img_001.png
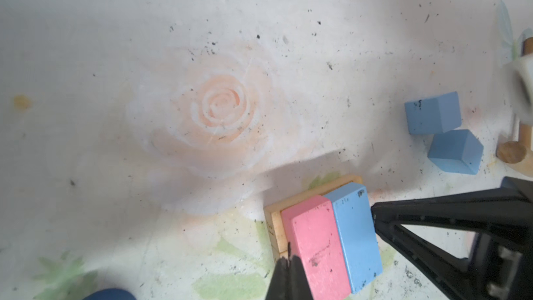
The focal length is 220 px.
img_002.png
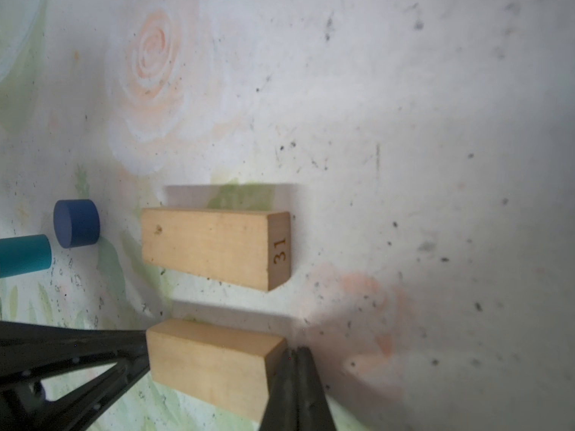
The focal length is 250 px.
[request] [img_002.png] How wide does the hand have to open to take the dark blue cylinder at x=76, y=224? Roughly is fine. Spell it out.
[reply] twenty-nine millimetres
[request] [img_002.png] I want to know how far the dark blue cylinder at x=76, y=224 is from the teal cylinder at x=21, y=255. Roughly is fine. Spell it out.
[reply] ninety-nine millimetres
